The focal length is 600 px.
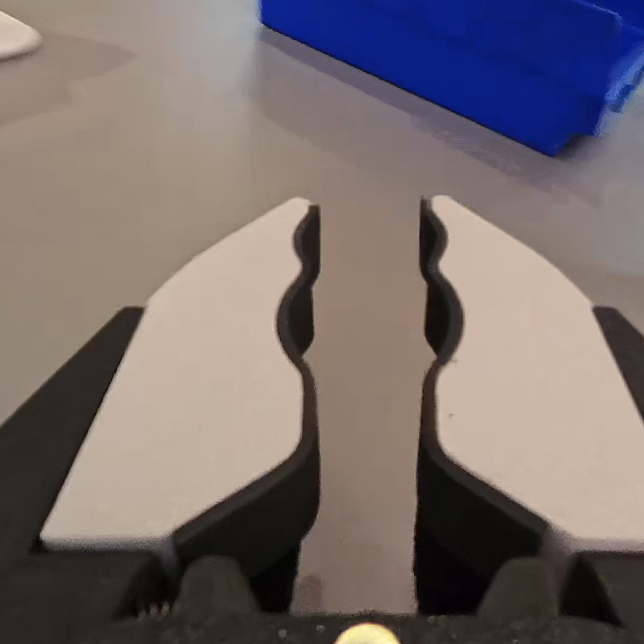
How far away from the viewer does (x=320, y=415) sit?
231mm

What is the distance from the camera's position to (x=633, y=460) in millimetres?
69

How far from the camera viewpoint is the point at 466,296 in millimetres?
94

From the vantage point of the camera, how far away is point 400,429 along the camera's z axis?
22.6 cm

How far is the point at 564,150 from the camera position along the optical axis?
1.311ft

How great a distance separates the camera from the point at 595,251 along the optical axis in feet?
1.05
